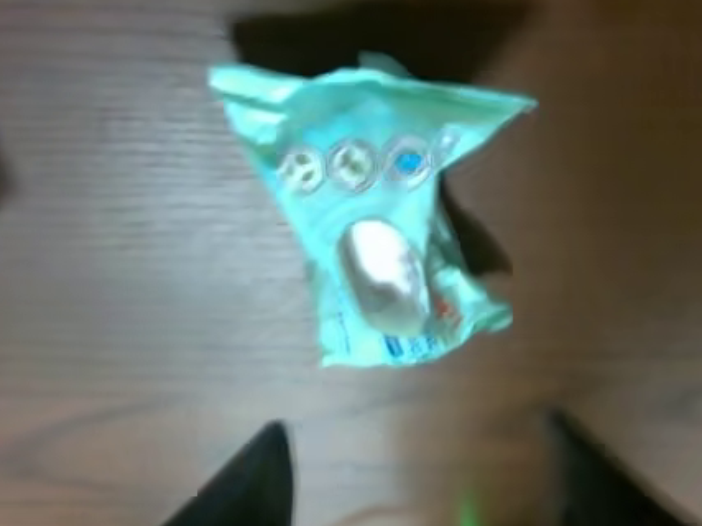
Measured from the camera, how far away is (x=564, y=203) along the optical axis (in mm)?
191

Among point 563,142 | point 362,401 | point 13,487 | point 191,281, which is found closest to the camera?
point 563,142

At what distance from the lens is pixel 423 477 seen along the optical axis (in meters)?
0.29

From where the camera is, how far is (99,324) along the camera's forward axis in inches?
8.46

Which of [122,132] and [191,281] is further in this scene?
[191,281]

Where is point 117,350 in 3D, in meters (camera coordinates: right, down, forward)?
(-0.093, 0.035, 0.224)

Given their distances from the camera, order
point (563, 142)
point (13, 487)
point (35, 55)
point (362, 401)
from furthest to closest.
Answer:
1. point (13, 487)
2. point (362, 401)
3. point (563, 142)
4. point (35, 55)

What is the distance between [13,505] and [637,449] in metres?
0.34

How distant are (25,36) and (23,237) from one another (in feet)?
0.22

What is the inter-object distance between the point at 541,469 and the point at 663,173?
0.15 metres

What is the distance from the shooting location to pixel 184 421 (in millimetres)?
252

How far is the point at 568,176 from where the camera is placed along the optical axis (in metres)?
0.18

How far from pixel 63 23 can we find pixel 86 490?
0.23m

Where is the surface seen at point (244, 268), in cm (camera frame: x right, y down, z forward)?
(-3.9, 0.2, 20.2)

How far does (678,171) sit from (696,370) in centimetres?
12.5

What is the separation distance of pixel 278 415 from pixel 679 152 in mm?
201

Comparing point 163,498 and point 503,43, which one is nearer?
point 503,43

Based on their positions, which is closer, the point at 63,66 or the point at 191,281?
the point at 63,66

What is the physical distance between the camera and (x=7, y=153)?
0.17 meters

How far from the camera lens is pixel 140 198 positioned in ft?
0.60

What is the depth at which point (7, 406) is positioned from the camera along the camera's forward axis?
23.9 centimetres

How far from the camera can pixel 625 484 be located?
0.06 meters

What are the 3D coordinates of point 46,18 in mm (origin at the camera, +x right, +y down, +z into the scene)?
(-81, -65, 150)
